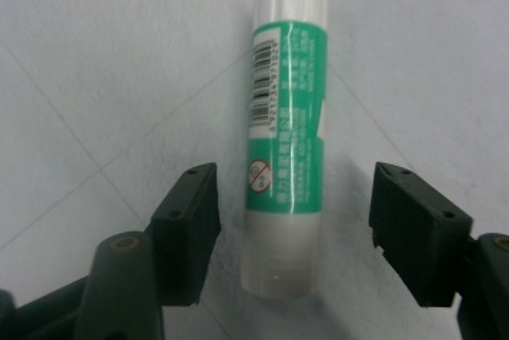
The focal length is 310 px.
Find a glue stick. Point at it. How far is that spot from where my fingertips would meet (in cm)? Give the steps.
Where the fingertips would meet: pixel (292, 186), depth ≈ 11.2 cm
Glue stick: pixel (285, 145), depth ≈ 9.1 cm
Ahead = object depth - fingertip depth = 9.1 - 11.2 = -2.1 cm
Right of the fingertips ≈ -0.3 cm
Down from the fingertips ≈ -1.3 cm
Total distance = √(ahead² + right² + down²) = √((-2.1)² + (-0.3)² + (-1.3)²) = 2.5 cm
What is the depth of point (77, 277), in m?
0.119
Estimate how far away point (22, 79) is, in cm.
11.9
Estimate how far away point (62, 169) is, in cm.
11.9
